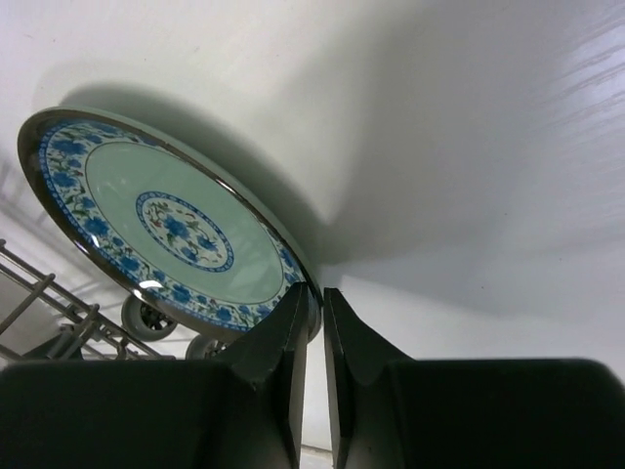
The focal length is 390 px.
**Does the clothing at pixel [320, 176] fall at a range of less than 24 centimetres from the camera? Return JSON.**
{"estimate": null}

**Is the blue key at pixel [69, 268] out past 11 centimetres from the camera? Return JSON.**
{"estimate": null}

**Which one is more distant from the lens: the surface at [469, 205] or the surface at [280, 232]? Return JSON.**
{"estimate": "surface at [280, 232]"}

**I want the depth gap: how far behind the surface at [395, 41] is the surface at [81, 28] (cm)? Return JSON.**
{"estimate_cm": 3.3}

